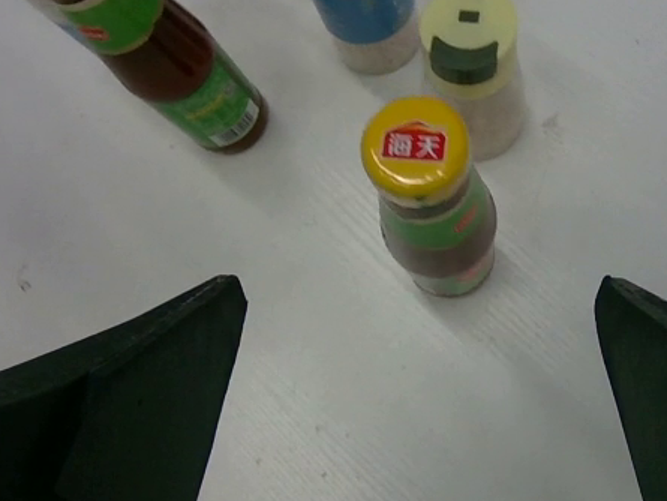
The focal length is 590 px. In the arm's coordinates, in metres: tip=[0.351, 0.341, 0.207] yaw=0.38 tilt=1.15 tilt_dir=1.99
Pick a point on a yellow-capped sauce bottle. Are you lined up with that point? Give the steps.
Yellow-capped sauce bottle: pixel (430, 201)
Going straight down, the gripper lands at: (455, 341)
Error right in the picture ~ 0.001 m
Error up in the picture ~ 0.031 m
Picture right, in the arm's axes = (cos(yaw), sin(yaw)) = (cos(0.38), sin(0.38)) = (0.929, 0.371)
Picture up, in the arm's axes = (-sin(yaw), cos(yaw)) = (-0.371, 0.929)
Move = error right * picture right + error up * picture up = 0.001 * (0.929, 0.371) + 0.031 * (-0.371, 0.929) = (-0.011, 0.029) m
Target = tip + move = (0.351, 0.341) + (-0.011, 0.029) = (0.340, 0.370) m
Distance to move = sqrt((-0.011)**2 + 0.029**2) = 0.031 m
Lined up (within 0.02 m)? 0.031 >= 0.02, so no
